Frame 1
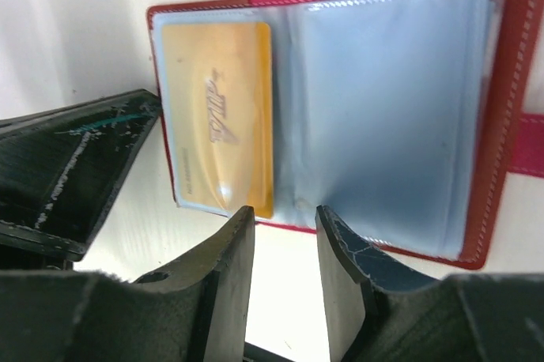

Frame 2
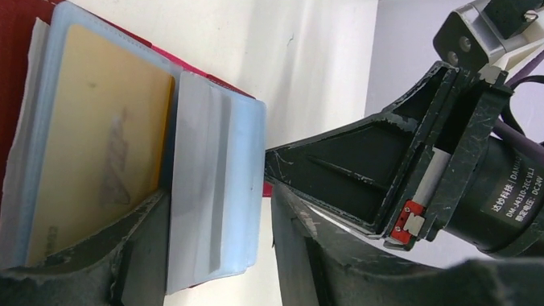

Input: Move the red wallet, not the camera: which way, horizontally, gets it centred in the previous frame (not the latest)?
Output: left
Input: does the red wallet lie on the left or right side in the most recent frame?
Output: left
